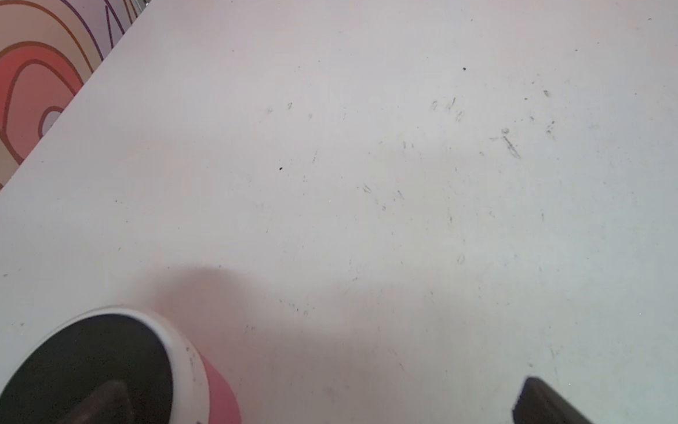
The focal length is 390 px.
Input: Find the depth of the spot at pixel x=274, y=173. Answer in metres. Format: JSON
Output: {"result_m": 0.228}
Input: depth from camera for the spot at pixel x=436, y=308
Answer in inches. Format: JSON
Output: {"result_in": 7.1}
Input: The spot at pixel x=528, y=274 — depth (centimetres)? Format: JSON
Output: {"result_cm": 18.6}
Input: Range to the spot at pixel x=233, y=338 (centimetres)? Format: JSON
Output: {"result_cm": 17.5}
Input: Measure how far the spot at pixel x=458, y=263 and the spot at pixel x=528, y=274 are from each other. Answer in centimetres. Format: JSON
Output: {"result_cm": 3.0}
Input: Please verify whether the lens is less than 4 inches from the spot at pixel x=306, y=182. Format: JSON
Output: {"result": false}
